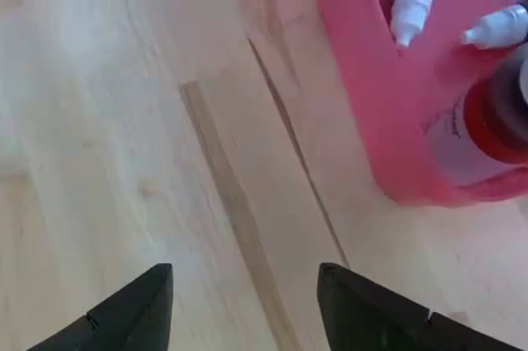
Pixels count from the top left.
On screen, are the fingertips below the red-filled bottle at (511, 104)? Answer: Yes.
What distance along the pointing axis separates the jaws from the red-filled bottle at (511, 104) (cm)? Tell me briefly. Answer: The red-filled bottle at (511, 104): 2.4cm.
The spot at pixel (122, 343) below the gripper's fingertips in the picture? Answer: Yes.
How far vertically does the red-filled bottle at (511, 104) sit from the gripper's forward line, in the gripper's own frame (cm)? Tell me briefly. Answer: 4.7cm up in the wrist view.
